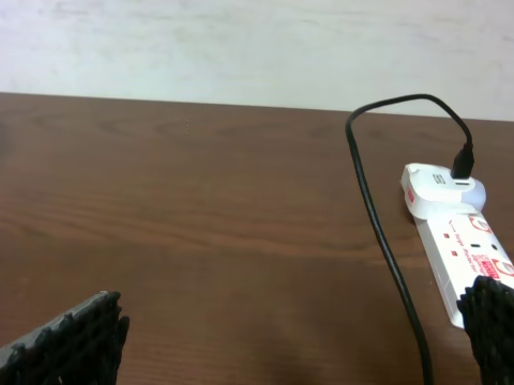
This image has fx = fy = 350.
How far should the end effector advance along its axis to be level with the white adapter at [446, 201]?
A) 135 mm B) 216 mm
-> B) 216 mm
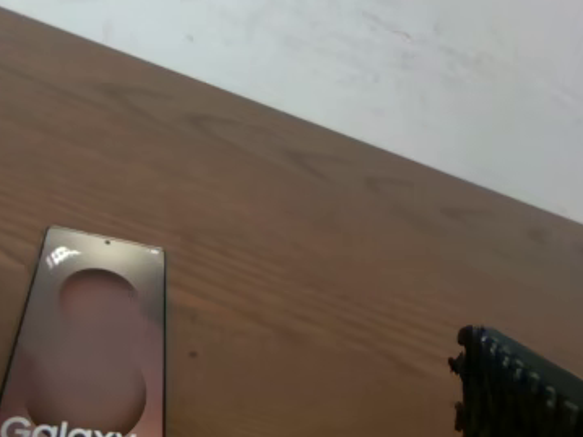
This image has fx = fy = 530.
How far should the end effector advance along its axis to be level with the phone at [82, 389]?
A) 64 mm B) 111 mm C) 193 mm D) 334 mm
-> B) 111 mm
